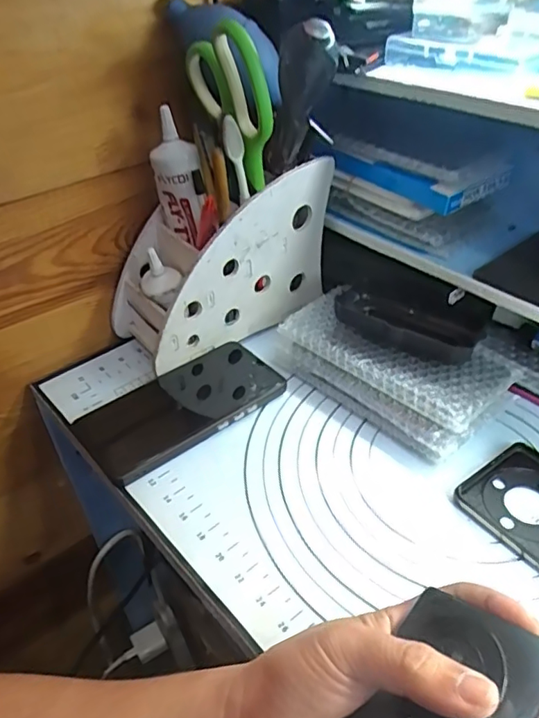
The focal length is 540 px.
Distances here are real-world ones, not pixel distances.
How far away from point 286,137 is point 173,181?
0.291ft

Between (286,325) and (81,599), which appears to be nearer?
(286,325)

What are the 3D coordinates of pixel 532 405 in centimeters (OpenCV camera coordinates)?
(19.9, 3.6, 41.3)

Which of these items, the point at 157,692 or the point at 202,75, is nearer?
the point at 157,692

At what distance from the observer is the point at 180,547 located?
0.337m

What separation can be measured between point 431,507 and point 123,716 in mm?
229

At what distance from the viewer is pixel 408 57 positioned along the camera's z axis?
42.7 cm

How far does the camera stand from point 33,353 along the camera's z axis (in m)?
0.444

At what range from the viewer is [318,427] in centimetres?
42.1

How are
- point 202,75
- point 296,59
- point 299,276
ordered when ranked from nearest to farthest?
1. point 296,59
2. point 202,75
3. point 299,276

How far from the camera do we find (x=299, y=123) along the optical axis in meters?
0.393

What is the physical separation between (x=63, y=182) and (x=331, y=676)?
36.1cm

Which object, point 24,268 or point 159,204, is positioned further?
point 159,204

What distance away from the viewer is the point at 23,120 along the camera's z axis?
0.354 meters

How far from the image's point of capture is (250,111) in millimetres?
377

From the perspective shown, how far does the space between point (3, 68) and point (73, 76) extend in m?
0.054

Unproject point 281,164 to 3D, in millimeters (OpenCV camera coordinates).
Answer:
(8, -146, 422)

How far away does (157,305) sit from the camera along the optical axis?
1.428 ft

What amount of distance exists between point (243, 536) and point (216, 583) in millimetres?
36

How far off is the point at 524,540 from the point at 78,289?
0.380m

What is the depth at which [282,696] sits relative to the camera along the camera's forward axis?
0.721ft

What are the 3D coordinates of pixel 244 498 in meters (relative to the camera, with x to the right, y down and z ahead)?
(-0.017, 0.097, 0.364)

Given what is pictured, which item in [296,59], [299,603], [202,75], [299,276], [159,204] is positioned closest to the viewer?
[299,603]
